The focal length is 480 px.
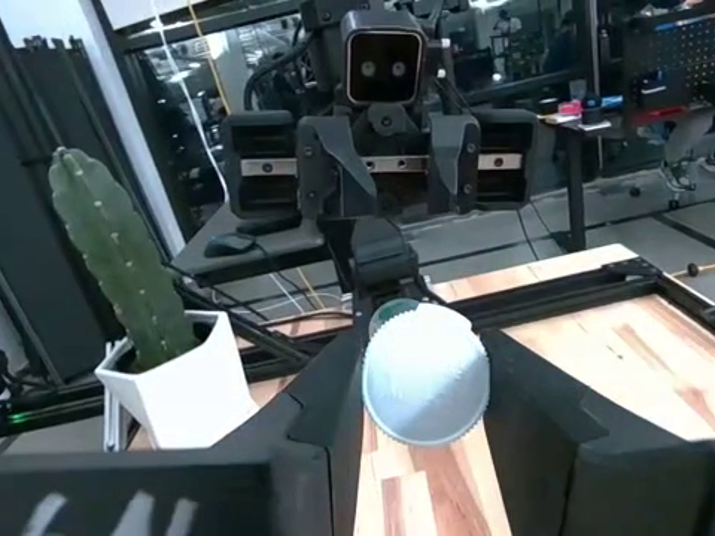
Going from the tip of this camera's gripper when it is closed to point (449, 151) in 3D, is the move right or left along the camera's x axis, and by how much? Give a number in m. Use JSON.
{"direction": "right", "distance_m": 0.034}

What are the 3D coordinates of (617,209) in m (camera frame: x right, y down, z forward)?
(1.752, -0.397, 3.153)

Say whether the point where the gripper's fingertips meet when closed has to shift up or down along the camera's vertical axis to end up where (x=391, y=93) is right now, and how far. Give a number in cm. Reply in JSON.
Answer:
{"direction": "up", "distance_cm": 12.9}

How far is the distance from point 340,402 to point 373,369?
0.061 ft

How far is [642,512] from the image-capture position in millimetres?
46

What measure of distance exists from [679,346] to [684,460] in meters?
0.602

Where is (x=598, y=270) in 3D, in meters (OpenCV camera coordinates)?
(0.362, 0.003, 0.706)

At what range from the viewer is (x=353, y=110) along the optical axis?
29.0 centimetres

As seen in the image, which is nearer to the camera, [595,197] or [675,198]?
[675,198]

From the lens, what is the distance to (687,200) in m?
2.997

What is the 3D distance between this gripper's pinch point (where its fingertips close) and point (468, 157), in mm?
187

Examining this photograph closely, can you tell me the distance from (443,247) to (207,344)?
2.765 m

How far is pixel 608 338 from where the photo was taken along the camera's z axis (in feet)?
1.894

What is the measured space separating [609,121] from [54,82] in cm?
300.4

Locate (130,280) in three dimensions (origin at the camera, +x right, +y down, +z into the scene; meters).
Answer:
(-0.227, 0.013, 0.494)

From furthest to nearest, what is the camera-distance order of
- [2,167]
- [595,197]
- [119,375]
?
[595,197], [2,167], [119,375]

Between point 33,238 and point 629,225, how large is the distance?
11.347ft

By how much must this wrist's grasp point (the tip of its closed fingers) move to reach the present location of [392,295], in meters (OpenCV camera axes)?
(0.033, 0.019, 0.549)

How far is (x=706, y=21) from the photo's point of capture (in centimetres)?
189.7

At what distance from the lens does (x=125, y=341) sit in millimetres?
574

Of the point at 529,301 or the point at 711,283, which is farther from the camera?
the point at 711,283

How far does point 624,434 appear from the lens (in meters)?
0.060

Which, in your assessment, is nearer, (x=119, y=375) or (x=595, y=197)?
(x=119, y=375)

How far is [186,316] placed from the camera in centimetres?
58.0

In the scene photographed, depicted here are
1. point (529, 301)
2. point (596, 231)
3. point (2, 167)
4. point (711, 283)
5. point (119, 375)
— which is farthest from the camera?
point (596, 231)

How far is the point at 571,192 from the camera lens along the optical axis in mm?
2568

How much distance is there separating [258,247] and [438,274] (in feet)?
6.237
